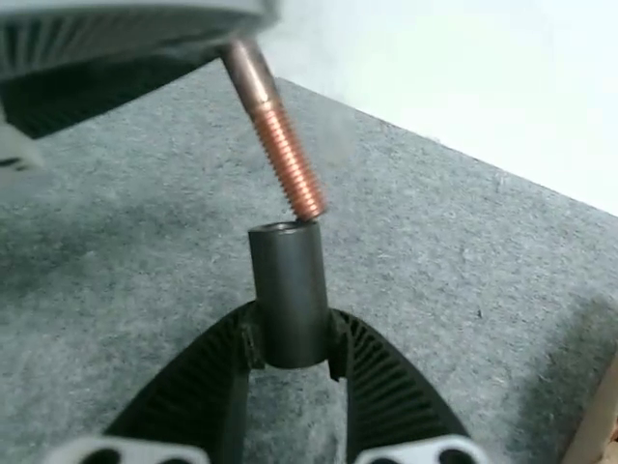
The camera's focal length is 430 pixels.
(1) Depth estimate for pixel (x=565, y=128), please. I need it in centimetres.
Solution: 40.6 centimetres.
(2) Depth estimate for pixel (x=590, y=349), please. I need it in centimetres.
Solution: 27.4 centimetres.
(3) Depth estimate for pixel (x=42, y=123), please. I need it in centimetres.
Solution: 11.2 centimetres.
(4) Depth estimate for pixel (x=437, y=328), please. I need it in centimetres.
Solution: 26.8 centimetres.
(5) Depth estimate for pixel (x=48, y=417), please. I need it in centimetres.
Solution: 19.5 centimetres.
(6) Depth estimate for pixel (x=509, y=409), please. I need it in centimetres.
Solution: 23.1 centimetres.
